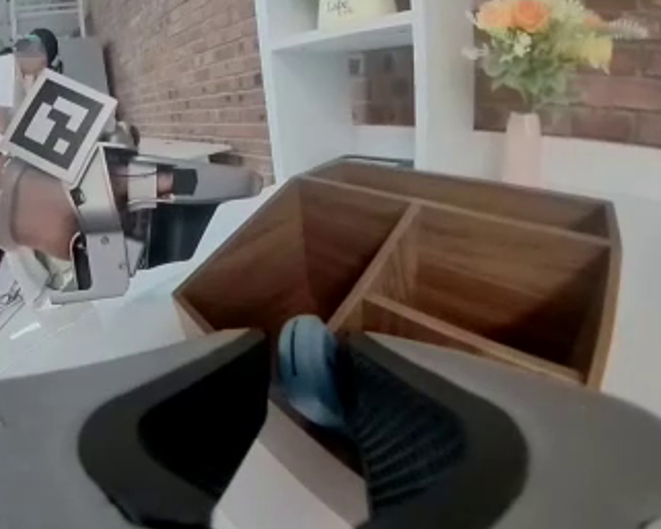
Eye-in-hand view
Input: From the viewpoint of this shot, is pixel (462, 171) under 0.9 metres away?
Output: Yes
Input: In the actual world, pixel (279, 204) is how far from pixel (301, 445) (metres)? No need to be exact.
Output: 0.14 metres
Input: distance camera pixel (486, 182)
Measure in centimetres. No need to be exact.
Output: 18 centimetres
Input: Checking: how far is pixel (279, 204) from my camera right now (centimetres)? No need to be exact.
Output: 21 centimetres
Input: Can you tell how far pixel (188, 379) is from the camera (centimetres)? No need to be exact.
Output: 8 centimetres
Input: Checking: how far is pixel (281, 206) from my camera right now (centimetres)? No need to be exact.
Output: 21 centimetres
